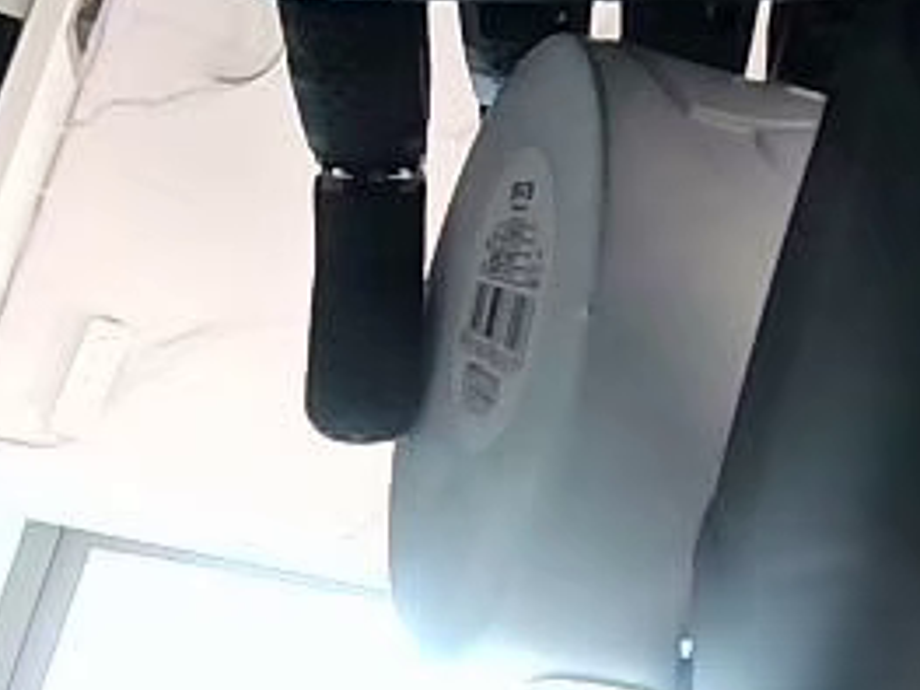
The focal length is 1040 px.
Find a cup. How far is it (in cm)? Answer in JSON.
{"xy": [585, 408], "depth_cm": 9.2}
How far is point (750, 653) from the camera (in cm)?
6.2
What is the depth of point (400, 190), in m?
0.13
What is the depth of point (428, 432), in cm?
12.5
